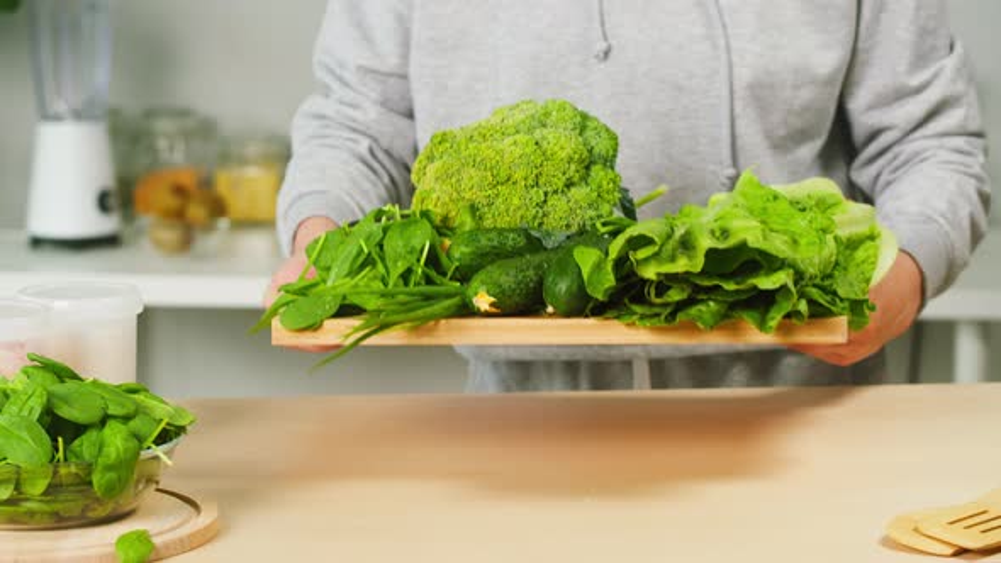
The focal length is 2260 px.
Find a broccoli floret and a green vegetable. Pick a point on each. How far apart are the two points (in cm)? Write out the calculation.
Broccoli floret: at (521, 170), depth ≈ 163.4 cm
Green vegetable: at (745, 258), depth ≈ 149.9 cm
Gap in the image plane ≈ 16.1 cm
Depth gap = 163.4 − 149.9 = 13.5 cm
Distance = √(gap in the image plane² + depth gap²) = √(16.1² + 13.5²) = 21.0 cm
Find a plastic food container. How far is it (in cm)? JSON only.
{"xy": [92, 326], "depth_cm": 153.6}
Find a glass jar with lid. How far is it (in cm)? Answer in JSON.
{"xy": [172, 155], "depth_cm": 295.9}
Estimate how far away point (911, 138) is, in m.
2.02
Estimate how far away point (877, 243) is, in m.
1.65
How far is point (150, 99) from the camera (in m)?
3.03
